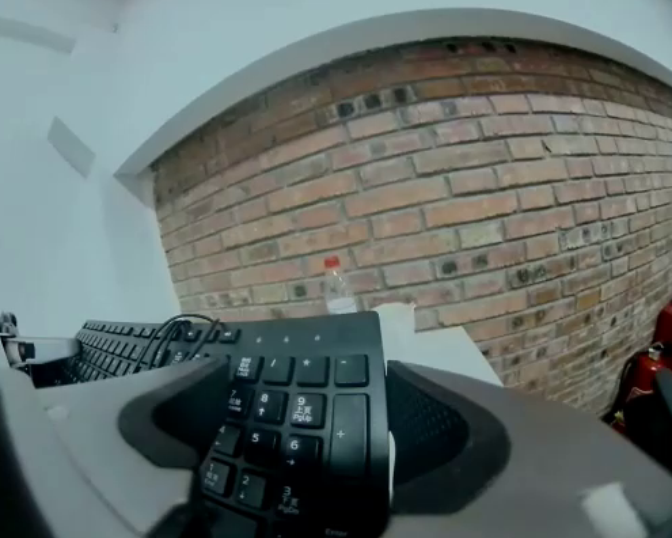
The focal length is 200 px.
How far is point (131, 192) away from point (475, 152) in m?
1.023

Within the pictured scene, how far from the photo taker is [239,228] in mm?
520

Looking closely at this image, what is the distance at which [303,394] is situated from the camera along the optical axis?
0.084 m

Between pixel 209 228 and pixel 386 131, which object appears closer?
pixel 386 131

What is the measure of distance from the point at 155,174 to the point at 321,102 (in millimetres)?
639

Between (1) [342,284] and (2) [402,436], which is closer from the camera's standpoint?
(2) [402,436]

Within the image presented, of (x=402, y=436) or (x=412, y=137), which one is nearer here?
(x=402, y=436)

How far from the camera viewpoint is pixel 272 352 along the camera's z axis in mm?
99

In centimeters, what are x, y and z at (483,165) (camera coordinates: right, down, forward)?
(33.5, -22.5, 38.7)

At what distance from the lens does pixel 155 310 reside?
1.772 ft

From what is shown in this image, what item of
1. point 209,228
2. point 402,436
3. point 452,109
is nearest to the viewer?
point 402,436

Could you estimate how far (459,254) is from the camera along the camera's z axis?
43.6cm

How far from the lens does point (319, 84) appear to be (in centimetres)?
40.5

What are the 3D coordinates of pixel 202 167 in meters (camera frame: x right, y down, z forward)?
(-0.394, -0.309, 0.503)

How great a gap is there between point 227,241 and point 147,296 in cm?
36.5

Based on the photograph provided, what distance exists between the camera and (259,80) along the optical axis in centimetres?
34.7

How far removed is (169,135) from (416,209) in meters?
0.675

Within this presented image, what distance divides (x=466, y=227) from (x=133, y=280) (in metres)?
0.950

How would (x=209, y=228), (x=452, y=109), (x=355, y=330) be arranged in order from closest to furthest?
(x=355, y=330)
(x=452, y=109)
(x=209, y=228)

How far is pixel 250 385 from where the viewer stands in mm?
89

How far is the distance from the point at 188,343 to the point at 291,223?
0.418m

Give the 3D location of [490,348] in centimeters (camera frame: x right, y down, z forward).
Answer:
(40.0, 20.1, 45.8)

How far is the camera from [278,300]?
0.537 m
